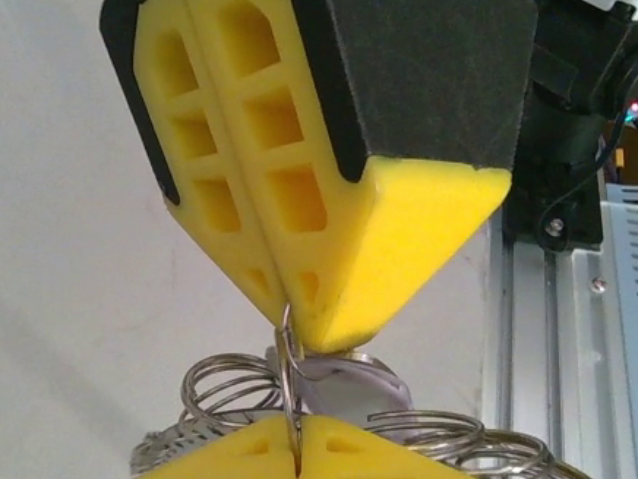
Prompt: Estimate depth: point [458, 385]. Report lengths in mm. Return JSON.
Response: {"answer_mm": 368}

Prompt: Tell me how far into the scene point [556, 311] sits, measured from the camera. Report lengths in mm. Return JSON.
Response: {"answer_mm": 399}

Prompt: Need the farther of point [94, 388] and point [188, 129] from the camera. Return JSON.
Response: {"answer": "point [94, 388]"}

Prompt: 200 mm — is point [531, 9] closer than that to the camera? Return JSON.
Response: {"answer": true}

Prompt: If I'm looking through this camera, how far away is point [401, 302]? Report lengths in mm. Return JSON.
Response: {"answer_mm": 96}

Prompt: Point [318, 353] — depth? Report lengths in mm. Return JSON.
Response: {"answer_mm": 97}

